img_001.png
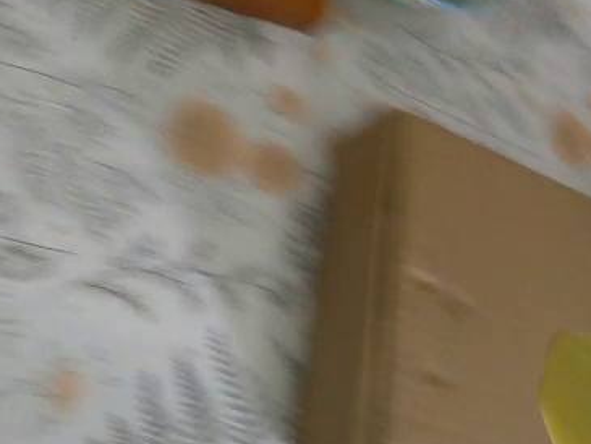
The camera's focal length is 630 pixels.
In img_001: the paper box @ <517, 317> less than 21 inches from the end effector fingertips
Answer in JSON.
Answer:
{"result": true}
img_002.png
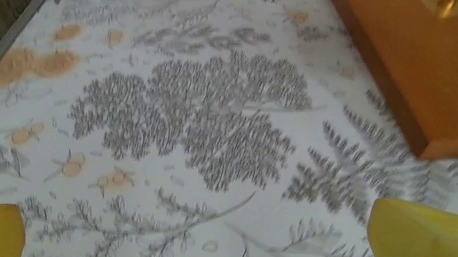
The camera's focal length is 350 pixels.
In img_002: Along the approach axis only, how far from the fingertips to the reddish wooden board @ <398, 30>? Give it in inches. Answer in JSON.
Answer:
{"result_in": 5.7}
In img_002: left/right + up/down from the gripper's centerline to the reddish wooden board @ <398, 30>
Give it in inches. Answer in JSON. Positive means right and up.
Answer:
{"right_in": 5.2, "up_in": 0.5}
